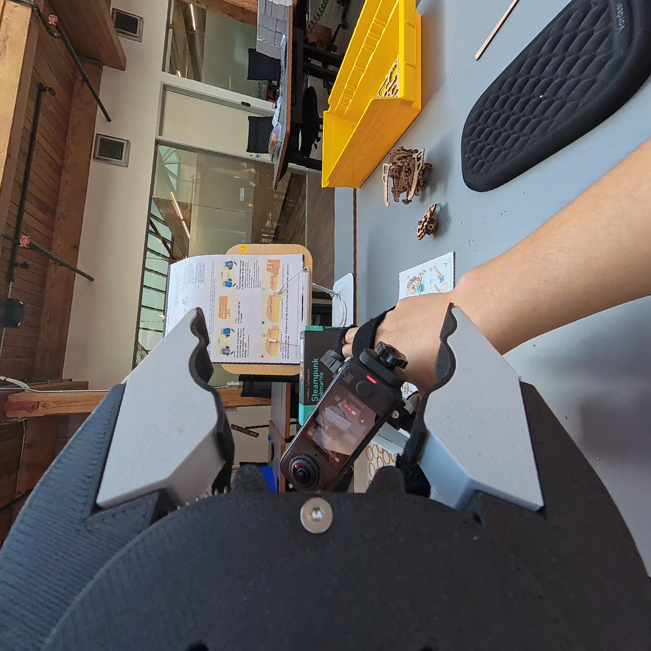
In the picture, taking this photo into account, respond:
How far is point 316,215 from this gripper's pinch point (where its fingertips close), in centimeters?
437.1

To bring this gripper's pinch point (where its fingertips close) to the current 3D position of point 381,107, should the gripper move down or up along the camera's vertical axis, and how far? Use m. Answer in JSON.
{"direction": "up", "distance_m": 0.362}

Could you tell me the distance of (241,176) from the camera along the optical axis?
15.138 feet

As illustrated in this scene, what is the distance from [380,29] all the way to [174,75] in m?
5.874

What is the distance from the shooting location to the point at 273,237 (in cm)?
494.3

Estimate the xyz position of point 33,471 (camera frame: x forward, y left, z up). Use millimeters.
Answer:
(3290, 3523, -1763)

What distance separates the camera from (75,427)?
12.640 ft

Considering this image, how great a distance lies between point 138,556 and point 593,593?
74 millimetres

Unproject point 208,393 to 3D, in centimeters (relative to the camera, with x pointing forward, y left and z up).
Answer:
(8.0, 3.4, -2.0)

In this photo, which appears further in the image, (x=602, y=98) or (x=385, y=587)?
(x=602, y=98)

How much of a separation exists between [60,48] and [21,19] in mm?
1124

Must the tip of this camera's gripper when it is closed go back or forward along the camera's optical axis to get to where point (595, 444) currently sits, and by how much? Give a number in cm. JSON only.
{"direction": "forward", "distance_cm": 8.4}

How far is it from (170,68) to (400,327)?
6.495 metres

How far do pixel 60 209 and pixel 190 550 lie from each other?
5.299 meters

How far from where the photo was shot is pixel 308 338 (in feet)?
1.796

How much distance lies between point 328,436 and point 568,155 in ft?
1.135

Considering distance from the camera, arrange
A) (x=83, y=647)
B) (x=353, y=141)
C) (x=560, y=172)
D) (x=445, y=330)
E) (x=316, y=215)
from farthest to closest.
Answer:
(x=316, y=215)
(x=353, y=141)
(x=560, y=172)
(x=445, y=330)
(x=83, y=647)

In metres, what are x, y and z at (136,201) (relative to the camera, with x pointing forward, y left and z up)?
(3.986, 2.754, 1.804)

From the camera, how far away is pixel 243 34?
487.7 centimetres

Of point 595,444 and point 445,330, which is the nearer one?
point 445,330

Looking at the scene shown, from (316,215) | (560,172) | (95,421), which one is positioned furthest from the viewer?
(316,215)

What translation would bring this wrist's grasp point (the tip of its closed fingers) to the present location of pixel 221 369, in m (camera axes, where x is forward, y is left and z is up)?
(4.040, 1.595, -0.694)

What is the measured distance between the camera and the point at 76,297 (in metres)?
3.643

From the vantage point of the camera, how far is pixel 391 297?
1.831 feet

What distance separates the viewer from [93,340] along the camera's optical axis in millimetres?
3633

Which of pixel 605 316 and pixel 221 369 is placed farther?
pixel 221 369

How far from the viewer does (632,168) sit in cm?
13.2
